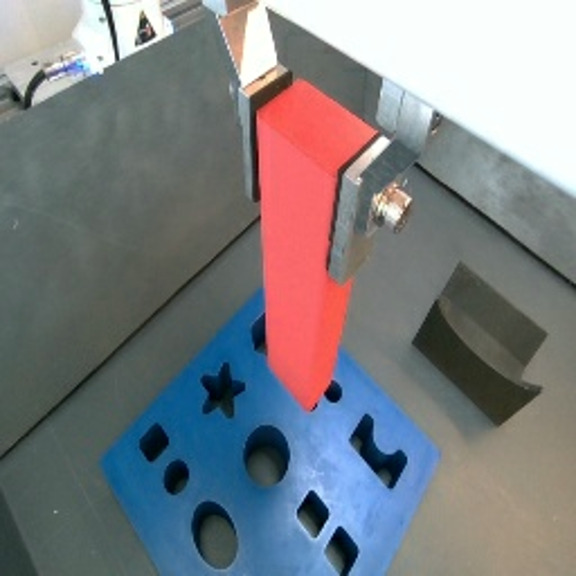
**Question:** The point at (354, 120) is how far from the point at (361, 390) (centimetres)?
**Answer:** 26.7

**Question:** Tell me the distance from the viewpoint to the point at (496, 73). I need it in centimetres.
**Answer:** 6.5

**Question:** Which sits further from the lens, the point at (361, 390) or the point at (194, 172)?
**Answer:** point at (194, 172)

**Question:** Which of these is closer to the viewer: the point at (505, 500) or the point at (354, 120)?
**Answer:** point at (354, 120)

